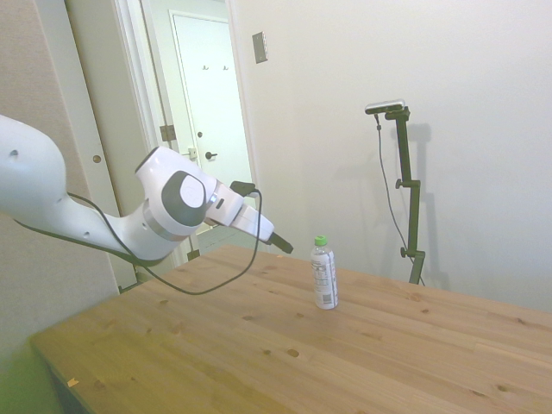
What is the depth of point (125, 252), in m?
0.58
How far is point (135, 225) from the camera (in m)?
0.57
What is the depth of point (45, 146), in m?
0.42
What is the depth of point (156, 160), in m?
0.58
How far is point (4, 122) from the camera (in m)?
0.39
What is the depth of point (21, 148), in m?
0.39
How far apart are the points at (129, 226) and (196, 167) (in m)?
0.16
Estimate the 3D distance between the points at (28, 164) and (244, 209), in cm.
33.5
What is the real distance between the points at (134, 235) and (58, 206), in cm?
13.4
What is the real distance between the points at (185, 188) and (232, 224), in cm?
11.6
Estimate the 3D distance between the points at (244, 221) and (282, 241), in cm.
12.9
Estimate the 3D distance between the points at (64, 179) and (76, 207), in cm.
9.2
